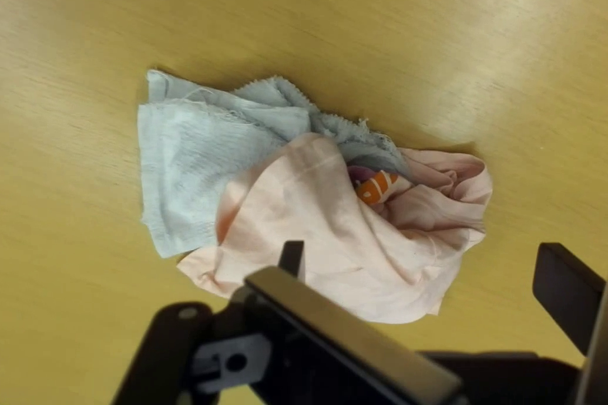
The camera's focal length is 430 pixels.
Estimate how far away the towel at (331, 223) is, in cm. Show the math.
Actual size ≈ 22.5 cm
Edge pixels: (219, 205), (471, 246)
Size in pixels = sqrt((471 - 219)^2 + (246 - 205)^2) = 255 px
Distance from the camera = focal length * actual size / size in pixels = 430 * 22.5 / 255 = 37.9 cm
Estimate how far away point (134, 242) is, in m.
0.491
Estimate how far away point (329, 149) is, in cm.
34.3
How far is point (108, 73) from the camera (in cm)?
37.3
